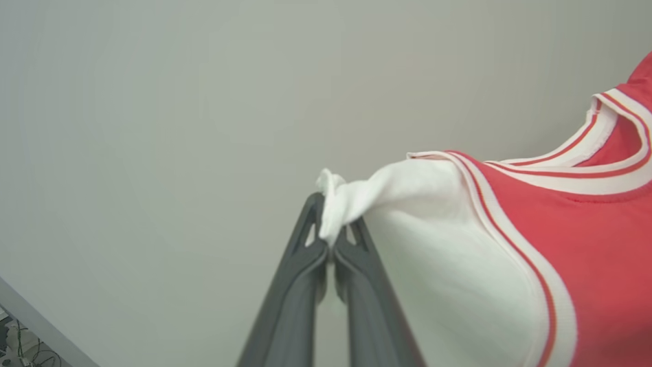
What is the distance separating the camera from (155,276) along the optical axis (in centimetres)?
33.8

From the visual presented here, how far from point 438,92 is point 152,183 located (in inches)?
13.49

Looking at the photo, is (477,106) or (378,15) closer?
(378,15)

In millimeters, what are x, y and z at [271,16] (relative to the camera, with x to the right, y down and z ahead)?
(-53, -163, 321)

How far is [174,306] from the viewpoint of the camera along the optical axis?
13.89 inches

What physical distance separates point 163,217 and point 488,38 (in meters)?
0.440

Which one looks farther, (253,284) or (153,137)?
(253,284)

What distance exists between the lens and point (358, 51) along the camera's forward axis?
366 millimetres

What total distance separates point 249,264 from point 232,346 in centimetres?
10.5

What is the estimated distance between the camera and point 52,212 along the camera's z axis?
11.54 inches

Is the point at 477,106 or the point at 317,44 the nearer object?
the point at 317,44

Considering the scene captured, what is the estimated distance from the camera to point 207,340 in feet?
1.231

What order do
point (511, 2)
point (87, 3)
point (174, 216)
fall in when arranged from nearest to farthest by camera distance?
point (87, 3) → point (174, 216) → point (511, 2)

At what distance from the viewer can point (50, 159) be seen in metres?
0.285

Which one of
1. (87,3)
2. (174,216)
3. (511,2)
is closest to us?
(87,3)

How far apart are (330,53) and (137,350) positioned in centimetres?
37.6

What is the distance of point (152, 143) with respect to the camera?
0.309m

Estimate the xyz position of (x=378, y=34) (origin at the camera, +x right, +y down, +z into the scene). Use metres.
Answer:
(0.058, -0.165, 0.370)

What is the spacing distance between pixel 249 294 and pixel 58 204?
210 millimetres

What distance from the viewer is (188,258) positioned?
0.348 m

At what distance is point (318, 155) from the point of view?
0.377 m

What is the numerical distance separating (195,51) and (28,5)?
13.3 cm

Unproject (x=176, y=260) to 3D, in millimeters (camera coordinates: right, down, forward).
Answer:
(-155, 79, 343)
